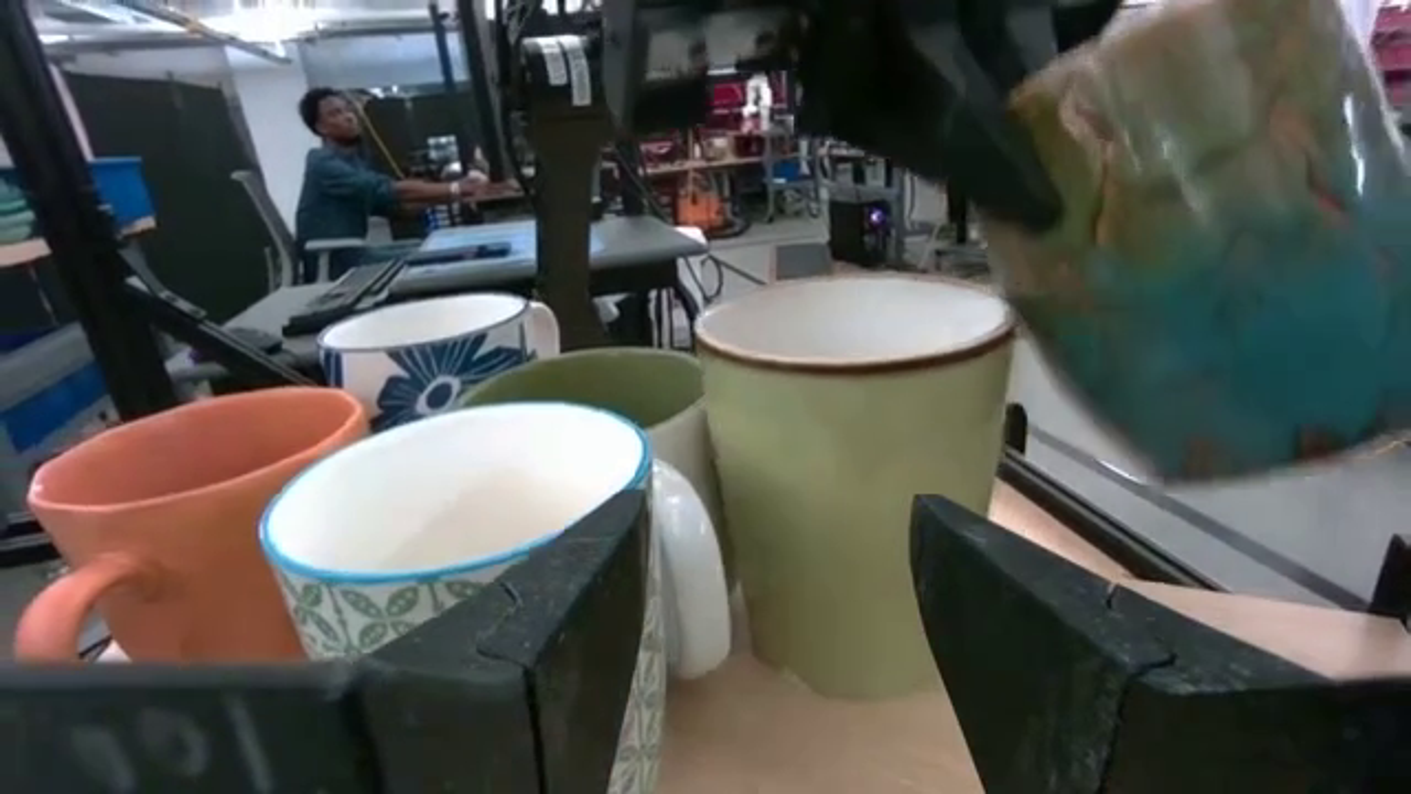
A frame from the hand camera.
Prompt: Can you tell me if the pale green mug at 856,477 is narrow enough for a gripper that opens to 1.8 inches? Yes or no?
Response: no

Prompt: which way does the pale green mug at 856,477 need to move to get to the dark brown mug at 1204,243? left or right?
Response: right

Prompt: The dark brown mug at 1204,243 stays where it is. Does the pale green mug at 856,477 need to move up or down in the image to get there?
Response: up

